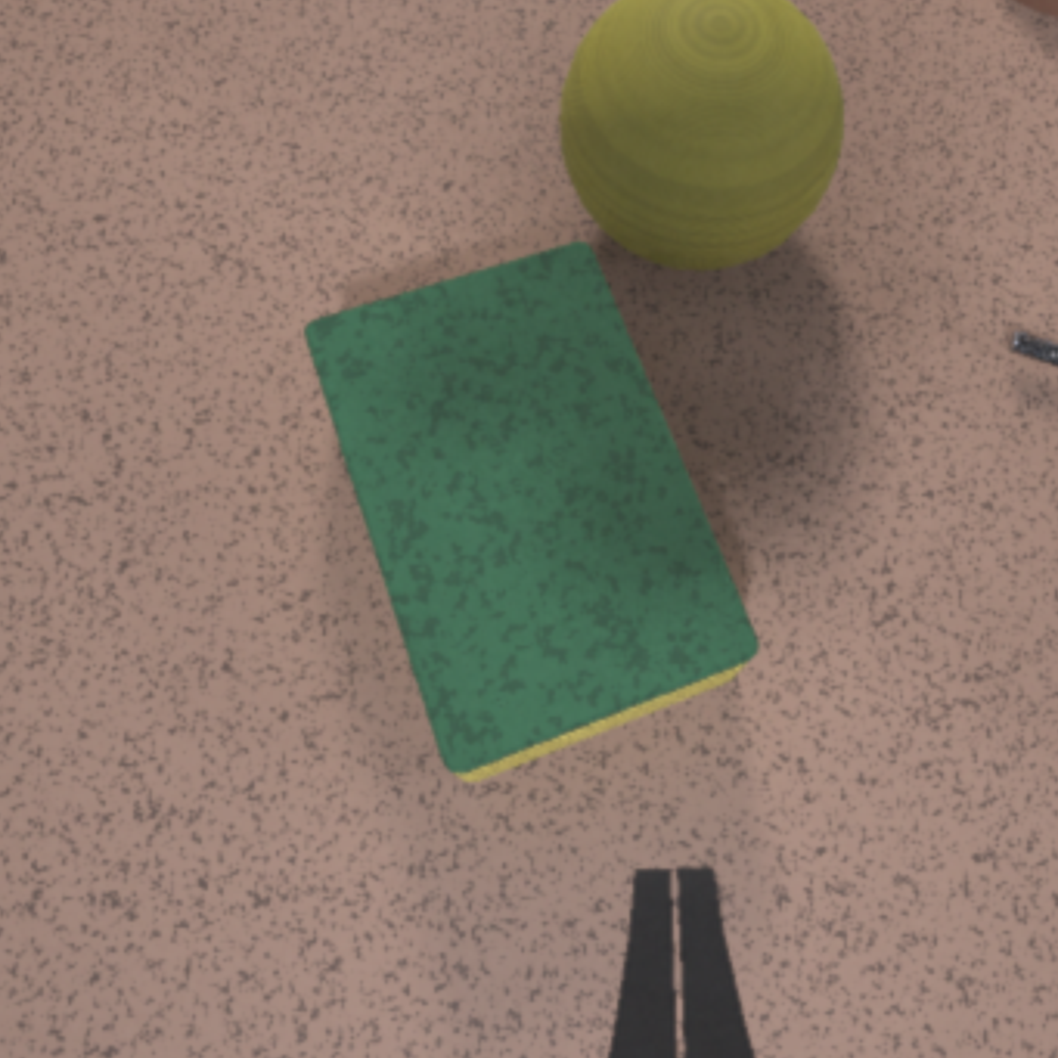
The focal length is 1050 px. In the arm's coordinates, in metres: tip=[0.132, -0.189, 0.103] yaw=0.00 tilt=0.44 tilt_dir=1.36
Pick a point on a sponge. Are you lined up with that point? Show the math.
Sponge: at (525, 510)
Spot straight below the gripper: (623, 870)
Error right in the image ≈ -0.020 m
Error up in the image ≈ 0.070 m
Image right, in the arm's axes = (cos(yaw), sin(yaw)) = (cos(0.00), sin(0.00)) = (1.000, 0.000)
Image up, in the arm's axes = (-sin(yaw), cos(yaw)) = (0.000, 1.000)
Move = error right · image right + error up · image up = -0.020 · (1.000, 0.000) + 0.070 · (0.000, 1.000) = (-0.020, 0.070) m
New position = tip + move = (0.132, -0.189) + (-0.020, 0.070) = (0.112, -0.119) m
Length of the move = √((-0.020)² + 0.070²) = 0.073 m
Lined up (within 0.02 m)? 0.073 ≥ 0.02, so no
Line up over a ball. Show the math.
Ball: at (702, 119)
Spot straight below the gripper: (623, 870)
Error right in the image ≈ 0.016 m
Error up in the image ≈ 0.146 m
Image right, in the arm's axes = (cos(yaw), sin(yaw)) = (cos(0.00), sin(0.00)) = (1.000, 0.000)
Image up, in the arm's axes = (-sin(yaw), cos(yaw)) = (0.000, 1.000)
Move = error right · image right + error up · image up = 0.016 · (1.000, 0.000) + 0.146 · (0.000, 1.000) = (0.016, 0.146) m
New position = tip + move = (0.132, -0.189) + (0.016, 0.146) = (0.148, -0.043) m
Length of the move = √(0.016² + 0.146²) = 0.147 m
Lined up before the move (within 0.02 m)? 0.147 ≥ 0.02, so no
